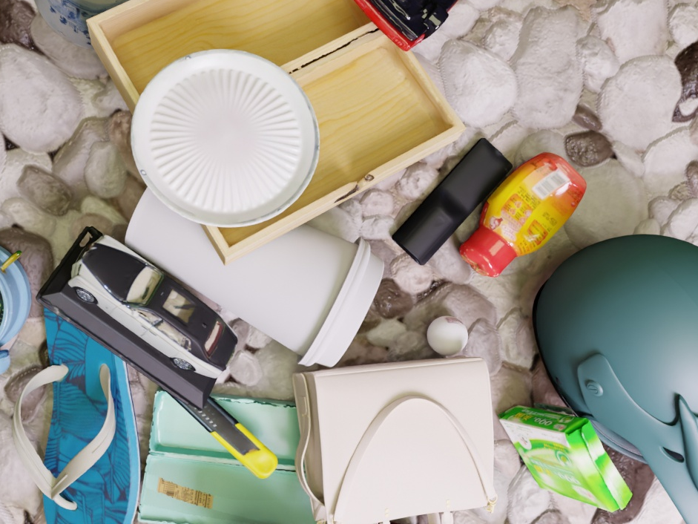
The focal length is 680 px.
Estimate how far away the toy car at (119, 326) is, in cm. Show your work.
Edge pixels: (61, 259), (223, 371)
Actual size across the line of sight ≈ 18.0 cm
Size in the image = √((223 - 61)² + (371 - 259)²) = 197 px
Distance from the camera = focal length × actual size / size in the image = 680 × 18.0 / 197 = 62.1 cm
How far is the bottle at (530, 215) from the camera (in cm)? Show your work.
Edge pixels: (569, 164), (471, 268)
Actual size across the line of sight ≈ 14.4 cm
Size in the image = √((569 - 471)² + (268 - 164)²) = 143 px
Distance from the camera = focal length × actual size / size in the image = 680 × 14.4 / 143 = 68.5 cm
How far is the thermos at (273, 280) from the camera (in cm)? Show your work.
Edge pixels: (124, 240), (371, 305)
Actual size across the line of sight ≈ 24.1 cm
Size in the image = √((371 - 124)² + (305 - 240)²) = 255 px
Distance from the camera = focal length × actual size / size in the image = 680 × 24.1 / 255 = 64.3 cm
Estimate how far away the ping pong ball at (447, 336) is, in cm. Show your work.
Edge pixels: (426, 336), (468, 336)
Actual size across the line of sight ≈ 4.3 cm
Size in the image = 468 - 426 = 42 px
Distance from the camera = focal length × actual size / size in the image = 680 × 4.3 / 42 = 69.6 cm
